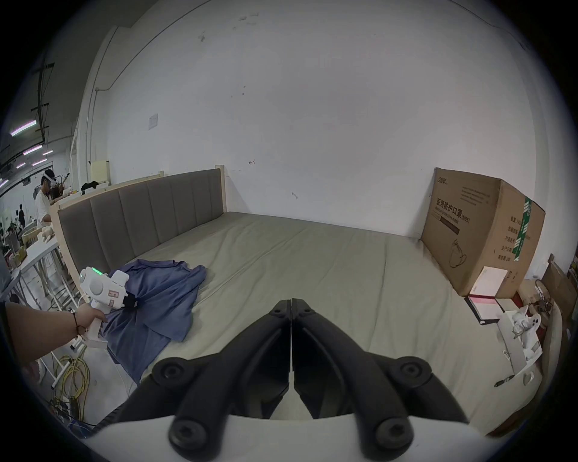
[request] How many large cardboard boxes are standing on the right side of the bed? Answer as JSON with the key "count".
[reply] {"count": 1}
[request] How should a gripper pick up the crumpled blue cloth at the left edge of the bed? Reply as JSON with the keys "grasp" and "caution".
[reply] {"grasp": "pinch a raised fold of the fabric and lift slowly", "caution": "avoid the person's hand and the white device next to it"}
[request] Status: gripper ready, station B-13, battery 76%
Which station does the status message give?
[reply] The station given is B-13.
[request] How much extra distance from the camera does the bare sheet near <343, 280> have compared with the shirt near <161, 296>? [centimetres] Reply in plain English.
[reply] Around 15.6 centimetres, I think.
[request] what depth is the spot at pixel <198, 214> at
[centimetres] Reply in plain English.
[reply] Roughly 105.0 centimetres from the viewpoint.
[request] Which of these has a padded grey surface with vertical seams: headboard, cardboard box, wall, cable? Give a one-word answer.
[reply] Headboard
